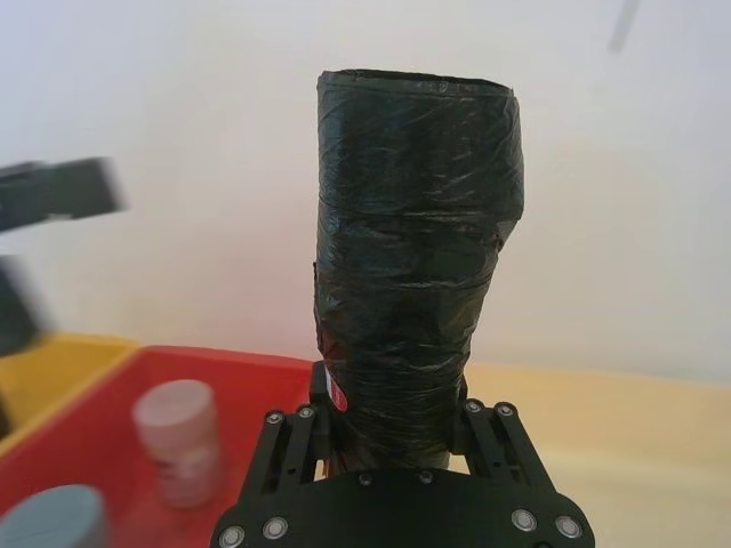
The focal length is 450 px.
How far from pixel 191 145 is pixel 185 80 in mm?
58

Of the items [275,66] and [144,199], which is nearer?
[275,66]

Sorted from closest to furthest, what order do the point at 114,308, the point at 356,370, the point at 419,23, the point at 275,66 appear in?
the point at 356,370 → the point at 419,23 → the point at 275,66 → the point at 114,308

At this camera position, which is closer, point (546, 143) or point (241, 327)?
point (546, 143)

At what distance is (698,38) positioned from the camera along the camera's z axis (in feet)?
1.037

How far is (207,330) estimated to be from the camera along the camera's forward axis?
498 mm

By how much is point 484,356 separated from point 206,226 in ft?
0.996

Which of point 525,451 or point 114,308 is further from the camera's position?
point 114,308

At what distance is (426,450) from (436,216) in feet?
0.258

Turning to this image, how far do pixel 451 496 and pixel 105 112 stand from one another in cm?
47.8

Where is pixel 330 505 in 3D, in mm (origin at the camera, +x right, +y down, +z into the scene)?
(-8, 54, 103)

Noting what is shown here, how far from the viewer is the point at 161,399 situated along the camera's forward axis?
31.9cm

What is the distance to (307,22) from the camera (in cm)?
36.7

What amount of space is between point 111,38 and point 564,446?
537 millimetres

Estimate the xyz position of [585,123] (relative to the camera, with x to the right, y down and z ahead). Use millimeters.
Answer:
(171, -116, 348)

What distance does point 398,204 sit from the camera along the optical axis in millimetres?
96

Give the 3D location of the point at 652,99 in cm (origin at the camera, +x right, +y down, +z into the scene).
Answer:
(21.5, -13.0, 33.4)

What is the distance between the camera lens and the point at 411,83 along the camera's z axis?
8.7 cm

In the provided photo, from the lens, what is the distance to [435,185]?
94 mm

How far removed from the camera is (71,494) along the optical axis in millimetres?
239

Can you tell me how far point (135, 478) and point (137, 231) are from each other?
0.247 m

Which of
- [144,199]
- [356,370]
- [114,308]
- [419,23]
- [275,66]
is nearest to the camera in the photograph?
[356,370]

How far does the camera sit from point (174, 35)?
0.396m
